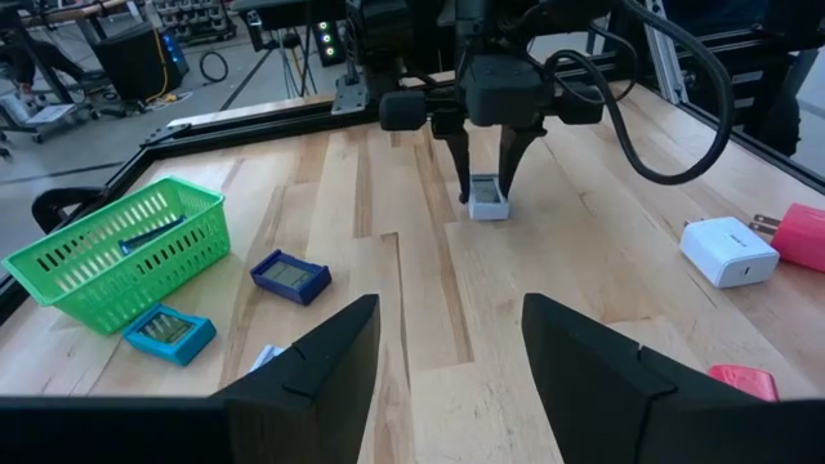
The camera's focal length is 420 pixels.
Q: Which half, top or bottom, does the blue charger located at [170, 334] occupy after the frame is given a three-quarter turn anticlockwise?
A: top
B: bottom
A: A
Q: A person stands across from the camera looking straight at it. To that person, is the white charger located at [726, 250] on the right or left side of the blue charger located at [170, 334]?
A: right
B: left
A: B
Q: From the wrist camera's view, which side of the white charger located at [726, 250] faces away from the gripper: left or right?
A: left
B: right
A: B
